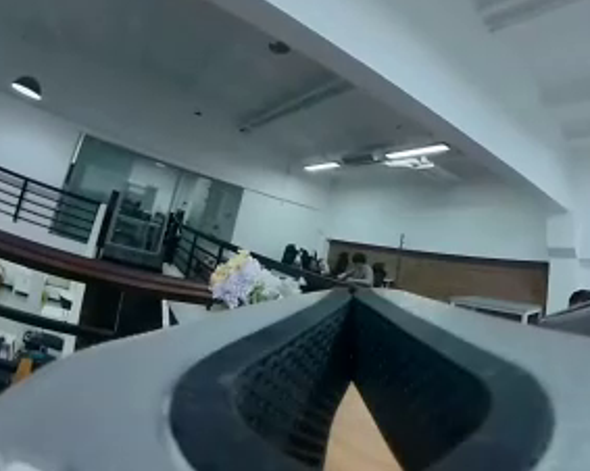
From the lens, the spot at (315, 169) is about 6.72 m away.
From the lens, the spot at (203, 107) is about 6.04 m away.
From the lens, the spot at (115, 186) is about 6.14 m away.
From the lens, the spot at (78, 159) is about 5.67 m away.
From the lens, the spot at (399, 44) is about 1.55 m away.
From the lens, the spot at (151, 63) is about 4.77 m away.
